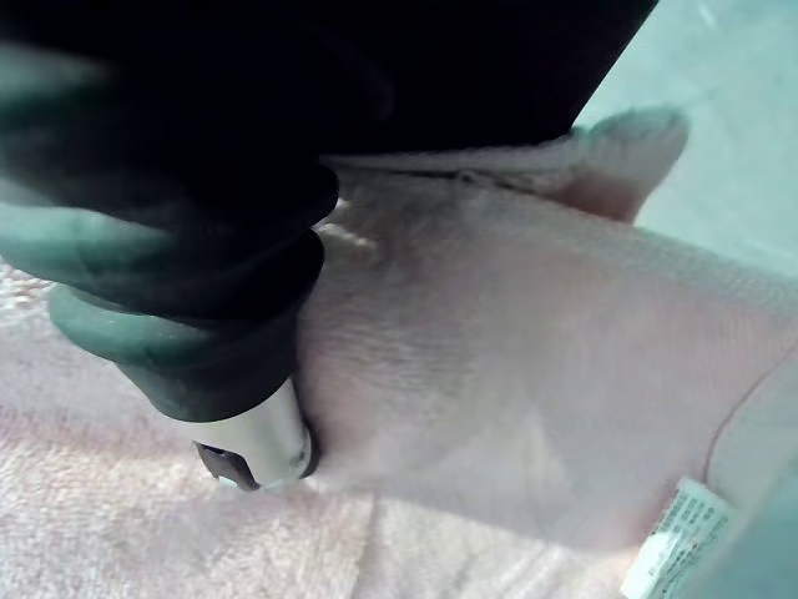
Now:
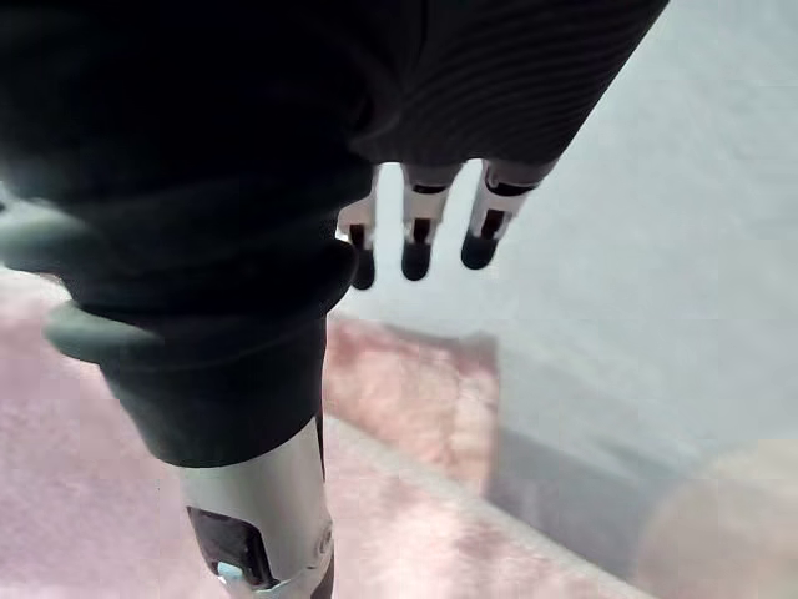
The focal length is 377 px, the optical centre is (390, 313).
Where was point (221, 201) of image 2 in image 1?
on the gripper
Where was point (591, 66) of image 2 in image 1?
on the gripper
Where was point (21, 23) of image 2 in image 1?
on the gripper
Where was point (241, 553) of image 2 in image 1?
on the gripper
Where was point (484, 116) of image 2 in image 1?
on the gripper
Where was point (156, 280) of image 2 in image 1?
on the gripper
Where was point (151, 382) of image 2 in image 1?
on the gripper
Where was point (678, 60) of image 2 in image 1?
out of view
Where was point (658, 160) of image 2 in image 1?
out of view
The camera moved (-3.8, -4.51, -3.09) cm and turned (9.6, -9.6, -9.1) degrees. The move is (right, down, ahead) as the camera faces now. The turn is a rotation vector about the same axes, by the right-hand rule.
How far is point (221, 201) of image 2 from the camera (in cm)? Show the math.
In image 1: it moves with the camera, so can't triangulate
Estimated depth ≈ 4.7 cm
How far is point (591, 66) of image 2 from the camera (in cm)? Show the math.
In image 1: it moves with the camera, so can't triangulate
Estimated depth ≈ 6.6 cm
